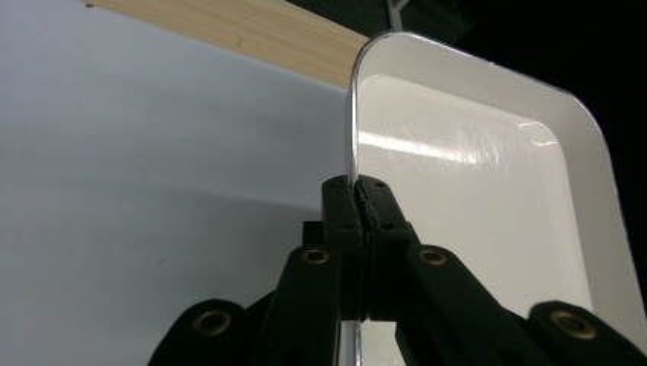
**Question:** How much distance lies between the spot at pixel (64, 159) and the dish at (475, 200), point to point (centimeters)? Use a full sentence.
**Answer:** The dish at (475, 200) lies at a distance from the spot at pixel (64, 159) of about 21.1 cm.

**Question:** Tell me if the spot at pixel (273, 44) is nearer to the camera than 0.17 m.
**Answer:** no

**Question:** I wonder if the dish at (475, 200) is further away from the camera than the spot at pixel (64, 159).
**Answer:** yes

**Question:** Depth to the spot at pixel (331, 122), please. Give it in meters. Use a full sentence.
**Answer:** The distance from the camera to the spot at pixel (331, 122) is 0.255 m.

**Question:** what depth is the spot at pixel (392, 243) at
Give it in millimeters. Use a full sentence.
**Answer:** The range from the camera to the spot at pixel (392, 243) is 78 mm.

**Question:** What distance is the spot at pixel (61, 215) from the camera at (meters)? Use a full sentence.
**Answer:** The distance between the lens and the spot at pixel (61, 215) is 0.146 m.

